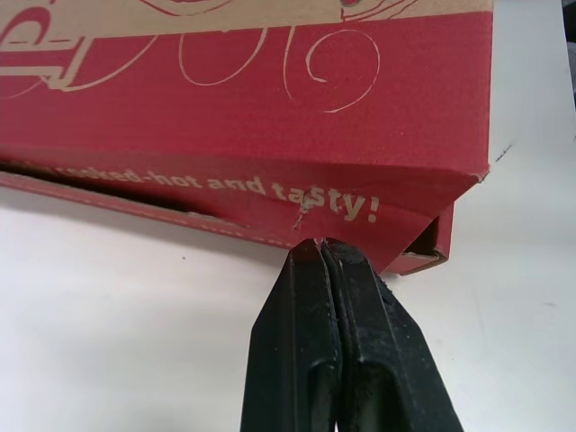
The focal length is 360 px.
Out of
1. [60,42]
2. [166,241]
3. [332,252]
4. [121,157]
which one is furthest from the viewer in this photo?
[166,241]

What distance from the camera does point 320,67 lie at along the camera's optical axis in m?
0.101

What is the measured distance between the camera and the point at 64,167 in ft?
0.439

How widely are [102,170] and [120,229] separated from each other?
2.20 inches

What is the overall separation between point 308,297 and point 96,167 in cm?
9.9

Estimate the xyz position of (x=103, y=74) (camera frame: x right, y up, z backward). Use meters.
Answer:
(-0.066, 0.050, -0.125)

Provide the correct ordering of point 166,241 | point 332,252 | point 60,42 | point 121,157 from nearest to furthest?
point 332,252 < point 121,157 < point 60,42 < point 166,241

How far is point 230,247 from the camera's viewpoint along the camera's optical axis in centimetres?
17.5

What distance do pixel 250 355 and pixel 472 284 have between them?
13.1 cm

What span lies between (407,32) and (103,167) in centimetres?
10.7

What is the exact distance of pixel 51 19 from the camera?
145 mm

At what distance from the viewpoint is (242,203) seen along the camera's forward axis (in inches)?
4.92

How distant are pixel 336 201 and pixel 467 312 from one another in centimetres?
9.5

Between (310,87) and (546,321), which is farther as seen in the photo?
(546,321)

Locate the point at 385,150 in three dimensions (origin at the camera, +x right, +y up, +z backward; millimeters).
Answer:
(23, 16, -85)

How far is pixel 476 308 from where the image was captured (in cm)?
15.6

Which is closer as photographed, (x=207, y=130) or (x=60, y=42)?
(x=207, y=130)

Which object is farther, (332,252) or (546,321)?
(546,321)

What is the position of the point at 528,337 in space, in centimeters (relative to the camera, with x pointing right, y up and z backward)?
(10.3, -5.2, -15.2)

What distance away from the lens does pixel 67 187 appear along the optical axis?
149 mm

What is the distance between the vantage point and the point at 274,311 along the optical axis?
69 mm

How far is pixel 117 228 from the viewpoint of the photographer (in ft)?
0.576
